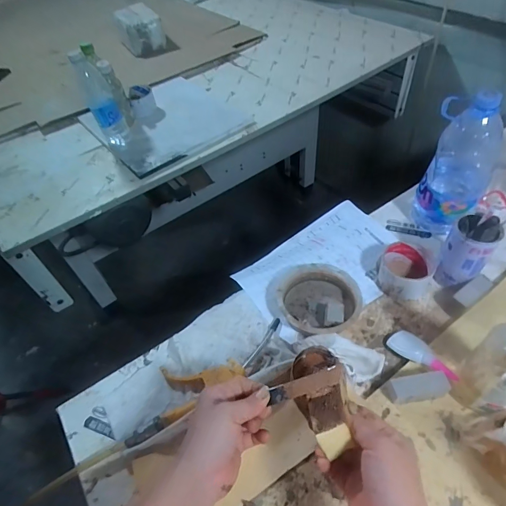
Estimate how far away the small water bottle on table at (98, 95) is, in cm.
81.1
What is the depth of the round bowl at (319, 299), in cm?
58.3
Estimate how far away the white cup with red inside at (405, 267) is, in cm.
59.7
